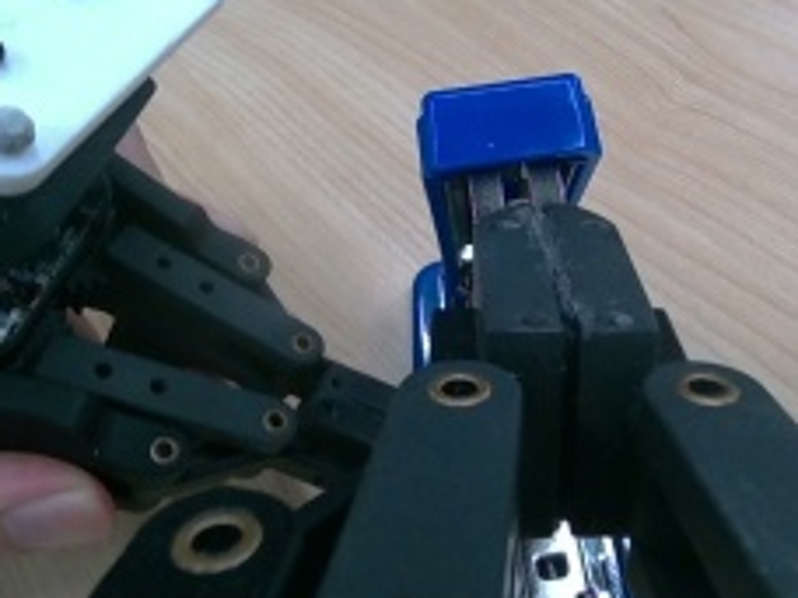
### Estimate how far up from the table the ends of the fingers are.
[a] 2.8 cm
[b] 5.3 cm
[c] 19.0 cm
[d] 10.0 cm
d

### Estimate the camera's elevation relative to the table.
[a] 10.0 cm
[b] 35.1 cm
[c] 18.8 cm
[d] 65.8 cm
c

